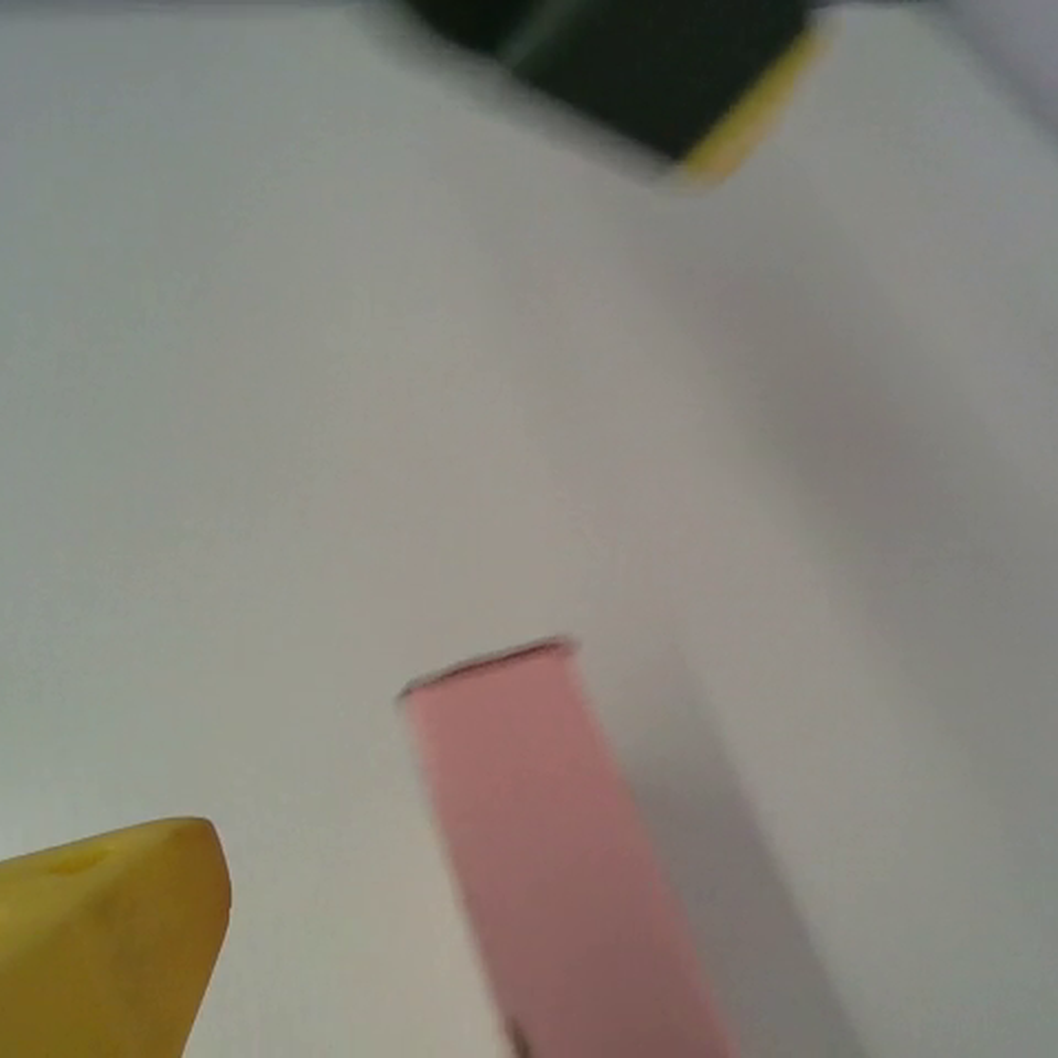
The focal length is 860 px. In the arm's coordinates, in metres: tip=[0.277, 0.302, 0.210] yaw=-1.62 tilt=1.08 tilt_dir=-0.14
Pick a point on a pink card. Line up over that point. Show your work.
Pink card: at (571, 904)
Going straight down, the gripper lands at: (585, 982)
Gap right in the image ≈ -0.004 m
Gap up in the image ≈ 0.015 m
Image right, in the arm's axes = (cos(yaw), sin(yaw)) = (cos(-1.62), sin(-1.62)) = (-0.049, -0.999)
Image up, in the arm's axes = (-sin(yaw), cos(yaw)) = (0.999, -0.049)
Move = gap right × image right + gap up × image up = -0.004 × (-0.049, -0.999) + 0.015 × (0.999, -0.049) = (0.015, 0.003) m
New position = tip + move = (0.277, 0.302) + (0.015, 0.003) = (0.292, 0.305) m
Distance to move = √(0.015² + 0.003²) = 0.015 m
Lined up before the move (within 0.02 m)? 0.015 < 0.02, so yes
